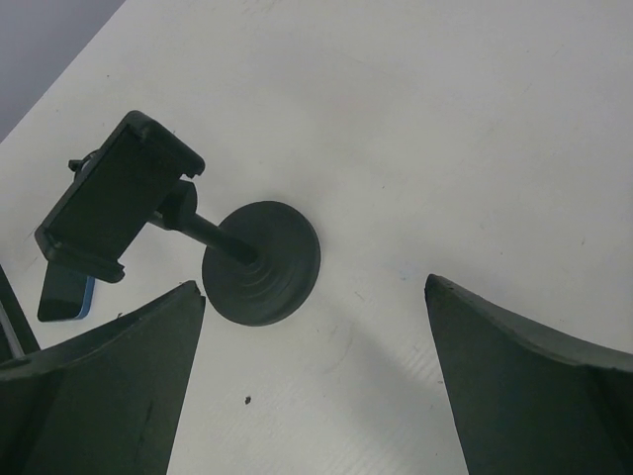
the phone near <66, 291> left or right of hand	Left.
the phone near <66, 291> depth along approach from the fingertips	0.14m.
